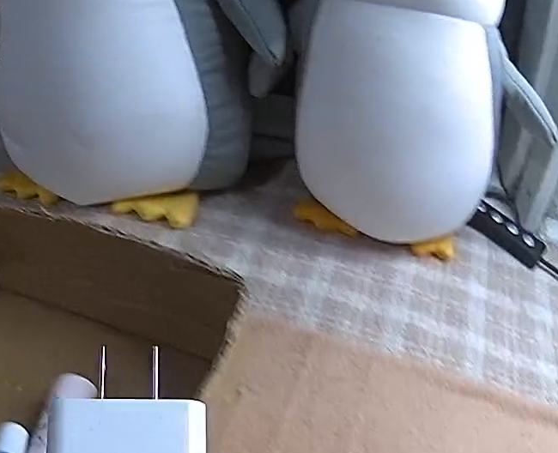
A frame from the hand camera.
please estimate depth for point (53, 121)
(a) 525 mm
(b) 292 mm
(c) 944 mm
(b)
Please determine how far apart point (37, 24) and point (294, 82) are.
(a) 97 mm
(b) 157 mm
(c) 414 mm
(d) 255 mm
(b)
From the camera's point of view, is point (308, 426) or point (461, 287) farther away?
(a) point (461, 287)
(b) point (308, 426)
(a)
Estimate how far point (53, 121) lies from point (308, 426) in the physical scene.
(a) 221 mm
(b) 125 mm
(a)
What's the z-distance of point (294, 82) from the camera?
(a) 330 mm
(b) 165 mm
(a)
